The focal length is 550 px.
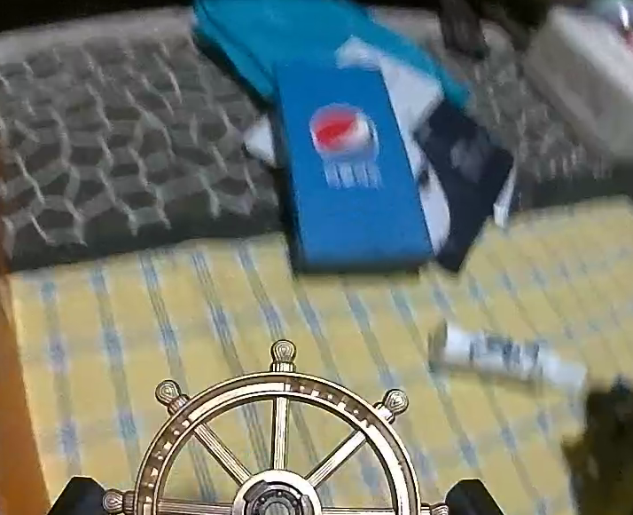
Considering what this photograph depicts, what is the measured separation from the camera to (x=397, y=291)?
0.33 metres

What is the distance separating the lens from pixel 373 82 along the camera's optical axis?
14.75 inches

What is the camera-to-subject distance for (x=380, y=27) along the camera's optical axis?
49.6cm

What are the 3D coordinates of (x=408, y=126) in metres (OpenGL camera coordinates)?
(0.068, 0.098, -0.398)

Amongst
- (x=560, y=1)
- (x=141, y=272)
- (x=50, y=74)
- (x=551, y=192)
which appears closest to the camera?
(x=141, y=272)

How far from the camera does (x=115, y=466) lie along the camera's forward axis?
0.22 metres

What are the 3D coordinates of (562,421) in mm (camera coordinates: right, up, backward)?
(150, -92, -296)

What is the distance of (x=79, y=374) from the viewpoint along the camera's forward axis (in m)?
0.24

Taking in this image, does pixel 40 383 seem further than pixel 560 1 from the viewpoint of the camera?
No

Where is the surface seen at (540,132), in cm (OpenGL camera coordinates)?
(22.4, 13.1, -51.1)

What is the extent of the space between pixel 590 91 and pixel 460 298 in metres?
0.32

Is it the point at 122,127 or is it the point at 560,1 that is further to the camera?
the point at 560,1

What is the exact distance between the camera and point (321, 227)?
0.31 meters

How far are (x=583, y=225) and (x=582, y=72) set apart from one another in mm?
186

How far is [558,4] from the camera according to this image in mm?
1287

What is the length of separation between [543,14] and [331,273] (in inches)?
52.48

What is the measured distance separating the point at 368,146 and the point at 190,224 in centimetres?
12.1

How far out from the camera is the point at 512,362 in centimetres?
29.2

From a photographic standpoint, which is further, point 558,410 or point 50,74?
point 50,74

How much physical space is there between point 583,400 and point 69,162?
0.37 meters

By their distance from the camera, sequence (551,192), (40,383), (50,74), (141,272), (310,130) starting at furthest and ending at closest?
(551,192)
(50,74)
(310,130)
(141,272)
(40,383)

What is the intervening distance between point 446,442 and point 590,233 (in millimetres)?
248

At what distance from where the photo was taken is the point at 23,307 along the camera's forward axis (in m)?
0.26
